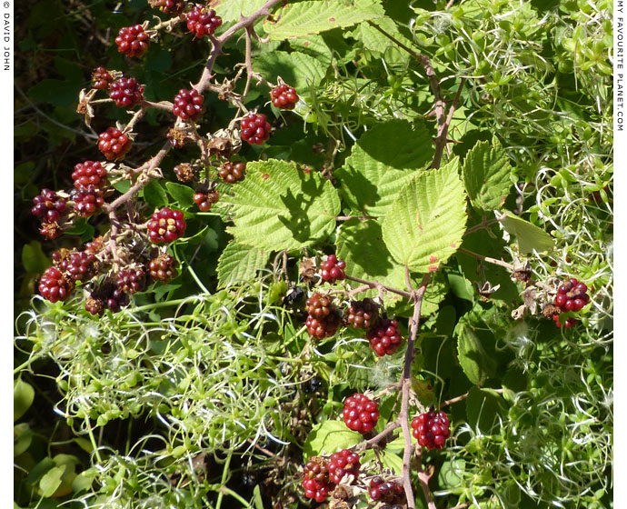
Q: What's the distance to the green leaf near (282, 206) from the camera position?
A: The range from the camera to the green leaf near (282, 206) is 41.6 centimetres.
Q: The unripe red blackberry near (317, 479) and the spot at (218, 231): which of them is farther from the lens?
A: In terms of distance to the camera, between the unripe red blackberry near (317, 479) and the spot at (218, 231) the larger belongs to the spot at (218, 231).
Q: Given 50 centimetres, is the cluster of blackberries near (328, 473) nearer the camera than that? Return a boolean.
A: true
